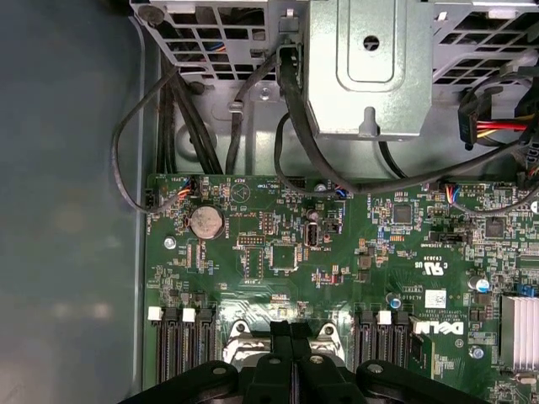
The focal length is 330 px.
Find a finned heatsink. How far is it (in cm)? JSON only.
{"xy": [519, 310], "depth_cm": 19.7}
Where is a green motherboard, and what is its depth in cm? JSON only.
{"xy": [253, 252], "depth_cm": 21.1}
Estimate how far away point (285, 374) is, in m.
0.100
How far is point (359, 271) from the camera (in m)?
0.210
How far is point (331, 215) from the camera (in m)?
0.210
